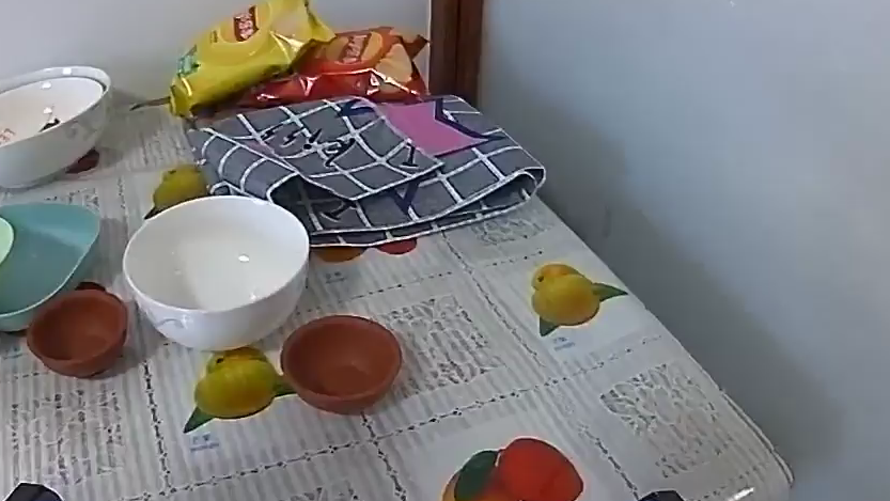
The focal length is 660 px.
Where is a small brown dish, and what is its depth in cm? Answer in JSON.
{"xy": [337, 360], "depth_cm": 41.4}
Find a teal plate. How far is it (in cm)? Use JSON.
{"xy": [52, 235], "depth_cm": 52.3}
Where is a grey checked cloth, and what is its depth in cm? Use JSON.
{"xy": [331, 157], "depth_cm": 56.6}
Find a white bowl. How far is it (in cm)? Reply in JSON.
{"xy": [213, 268], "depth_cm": 46.4}
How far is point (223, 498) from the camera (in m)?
0.352
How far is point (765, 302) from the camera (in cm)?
48.0
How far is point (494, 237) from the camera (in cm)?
52.7
